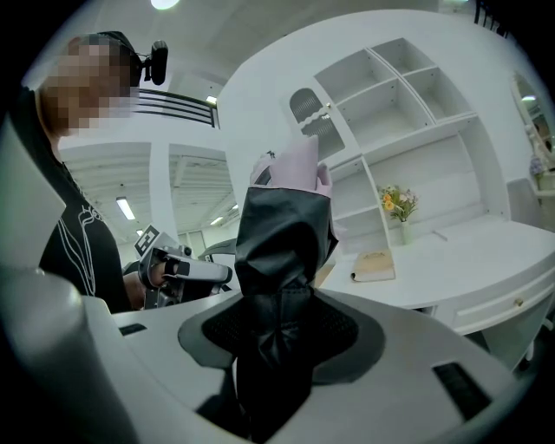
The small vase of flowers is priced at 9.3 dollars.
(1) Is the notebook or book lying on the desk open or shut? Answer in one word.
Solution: Shut
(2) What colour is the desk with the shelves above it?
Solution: The desk is white.
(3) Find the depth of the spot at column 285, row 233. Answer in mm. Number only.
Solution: 81
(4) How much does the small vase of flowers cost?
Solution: The small vase of flowers costs 9.3 dollars.
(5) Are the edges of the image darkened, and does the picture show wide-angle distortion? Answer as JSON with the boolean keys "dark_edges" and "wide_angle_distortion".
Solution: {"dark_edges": true, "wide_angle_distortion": true}
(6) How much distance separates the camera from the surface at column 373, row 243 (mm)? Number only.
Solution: 758
